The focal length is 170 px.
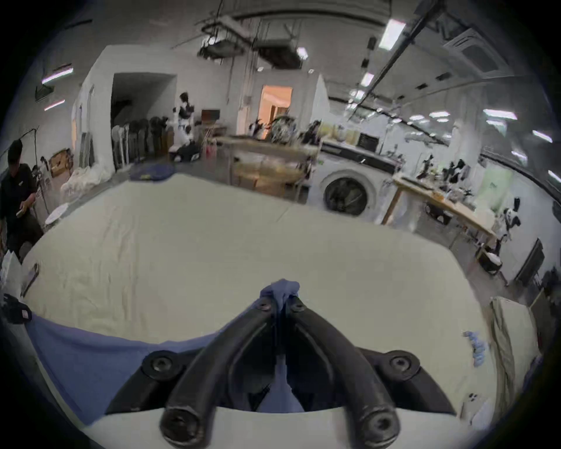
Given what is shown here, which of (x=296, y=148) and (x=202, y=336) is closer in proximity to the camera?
(x=202, y=336)

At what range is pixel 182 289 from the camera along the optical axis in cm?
32.4

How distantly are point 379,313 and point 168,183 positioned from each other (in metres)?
1.066

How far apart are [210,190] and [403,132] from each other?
27.306ft

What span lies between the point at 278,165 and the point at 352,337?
1.791 metres

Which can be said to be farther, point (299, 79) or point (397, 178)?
point (299, 79)

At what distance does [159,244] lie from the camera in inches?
16.31

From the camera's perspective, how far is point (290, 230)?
1.913ft

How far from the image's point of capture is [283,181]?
4.718 feet

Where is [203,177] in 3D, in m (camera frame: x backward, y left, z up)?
(-2.408, 1.229, 0.745)

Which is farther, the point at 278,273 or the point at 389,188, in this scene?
the point at 389,188

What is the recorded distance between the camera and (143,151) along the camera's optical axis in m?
3.408

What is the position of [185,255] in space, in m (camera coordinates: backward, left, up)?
(-0.407, 0.261, -0.086)

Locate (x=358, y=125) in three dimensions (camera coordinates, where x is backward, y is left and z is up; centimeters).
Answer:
(-593.3, -344.0, 432.4)

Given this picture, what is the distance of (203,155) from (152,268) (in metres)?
4.008

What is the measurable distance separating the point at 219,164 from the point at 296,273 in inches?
131.54

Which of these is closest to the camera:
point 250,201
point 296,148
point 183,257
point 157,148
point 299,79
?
point 183,257

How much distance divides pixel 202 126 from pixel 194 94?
4.552ft

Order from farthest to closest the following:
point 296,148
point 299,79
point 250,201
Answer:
point 299,79
point 296,148
point 250,201

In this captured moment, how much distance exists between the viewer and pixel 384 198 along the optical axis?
1.077 meters

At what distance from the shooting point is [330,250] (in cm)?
51.9

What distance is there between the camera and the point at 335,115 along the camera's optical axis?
6.072 m

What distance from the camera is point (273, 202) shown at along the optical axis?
750 mm
